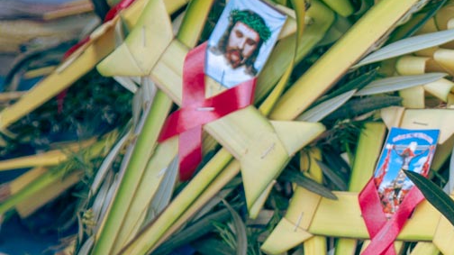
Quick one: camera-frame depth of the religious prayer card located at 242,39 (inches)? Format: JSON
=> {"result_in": 33.0}
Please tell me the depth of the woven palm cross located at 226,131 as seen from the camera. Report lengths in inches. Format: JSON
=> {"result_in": 32.9}
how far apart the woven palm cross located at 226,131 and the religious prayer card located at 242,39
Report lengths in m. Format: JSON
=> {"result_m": 0.060}
